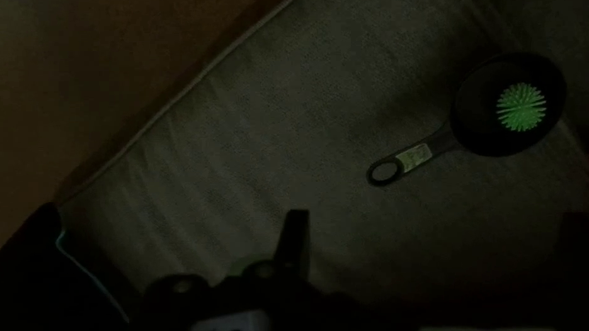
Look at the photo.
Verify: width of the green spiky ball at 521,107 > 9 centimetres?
No.
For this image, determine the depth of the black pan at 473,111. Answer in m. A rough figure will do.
0.39 metres.
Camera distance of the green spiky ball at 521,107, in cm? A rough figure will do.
37 centimetres.
